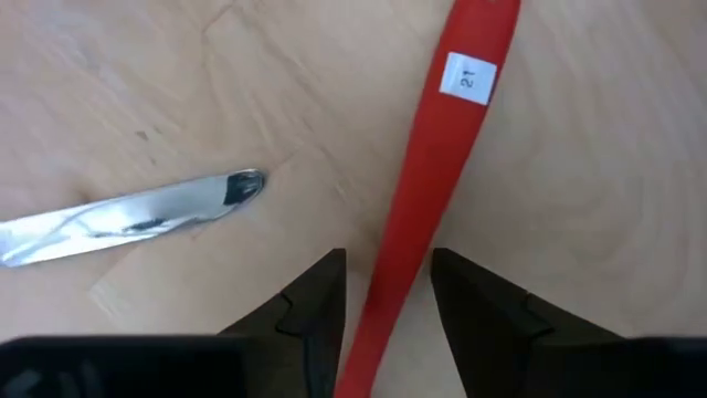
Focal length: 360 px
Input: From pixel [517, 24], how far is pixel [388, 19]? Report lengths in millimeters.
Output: 33 mm
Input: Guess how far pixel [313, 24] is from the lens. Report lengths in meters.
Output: 0.10 m
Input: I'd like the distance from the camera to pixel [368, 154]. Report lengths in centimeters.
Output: 10 cm
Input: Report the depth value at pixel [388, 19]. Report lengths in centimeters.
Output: 9 cm
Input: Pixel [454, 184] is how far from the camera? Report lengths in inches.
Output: 4 in
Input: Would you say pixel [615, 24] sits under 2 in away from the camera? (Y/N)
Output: N
